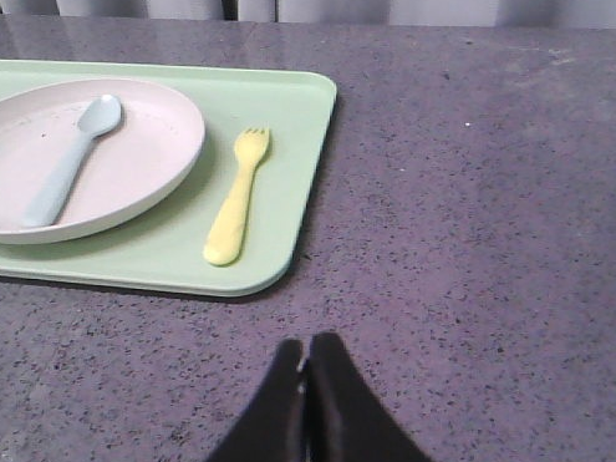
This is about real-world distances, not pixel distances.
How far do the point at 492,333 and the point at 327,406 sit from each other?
26.4cm

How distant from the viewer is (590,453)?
280 mm

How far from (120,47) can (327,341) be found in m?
0.581

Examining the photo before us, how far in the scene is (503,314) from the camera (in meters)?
0.342

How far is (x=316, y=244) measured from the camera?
15.38 inches

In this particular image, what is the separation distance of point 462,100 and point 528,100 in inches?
2.10

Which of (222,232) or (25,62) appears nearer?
(222,232)

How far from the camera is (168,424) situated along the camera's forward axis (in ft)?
0.984

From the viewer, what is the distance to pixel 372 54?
1.933ft

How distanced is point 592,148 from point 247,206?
0.259 m

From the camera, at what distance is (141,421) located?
11.87 inches

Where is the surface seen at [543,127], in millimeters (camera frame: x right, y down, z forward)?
(184, -81, 480)

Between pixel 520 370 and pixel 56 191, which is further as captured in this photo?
pixel 56 191

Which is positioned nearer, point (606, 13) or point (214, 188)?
point (214, 188)

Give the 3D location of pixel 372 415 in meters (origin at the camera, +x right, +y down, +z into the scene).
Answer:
(0.009, 0.025, 0.085)

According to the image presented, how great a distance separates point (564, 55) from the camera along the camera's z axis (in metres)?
0.568

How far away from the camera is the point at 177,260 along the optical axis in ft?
1.252

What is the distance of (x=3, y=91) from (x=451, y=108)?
15.65 inches

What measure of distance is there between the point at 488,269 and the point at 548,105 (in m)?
0.207

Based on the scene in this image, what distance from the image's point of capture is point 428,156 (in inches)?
18.03

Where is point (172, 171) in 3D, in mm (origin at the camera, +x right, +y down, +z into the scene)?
(-101, -44, 454)

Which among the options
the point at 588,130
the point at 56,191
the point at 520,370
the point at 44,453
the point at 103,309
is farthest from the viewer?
the point at 588,130

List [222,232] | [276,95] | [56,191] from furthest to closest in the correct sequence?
[276,95] → [56,191] → [222,232]
